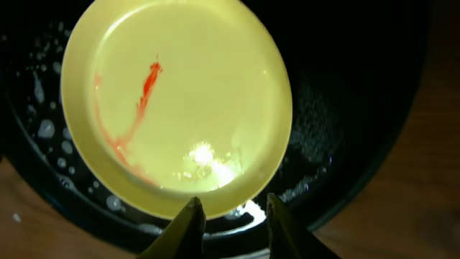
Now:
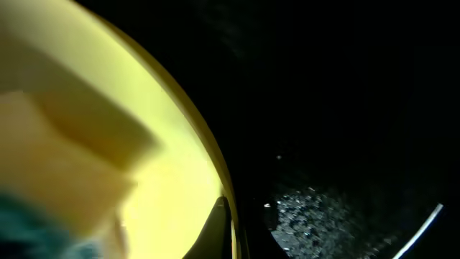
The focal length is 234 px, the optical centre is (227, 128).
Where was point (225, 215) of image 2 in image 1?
on the gripper
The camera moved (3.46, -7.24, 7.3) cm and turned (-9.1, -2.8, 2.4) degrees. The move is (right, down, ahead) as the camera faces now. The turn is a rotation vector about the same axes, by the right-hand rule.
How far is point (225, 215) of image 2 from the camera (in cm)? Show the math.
Same point in image 1: it moves with the camera, so can't triangulate
Estimated depth: about 7.6 cm
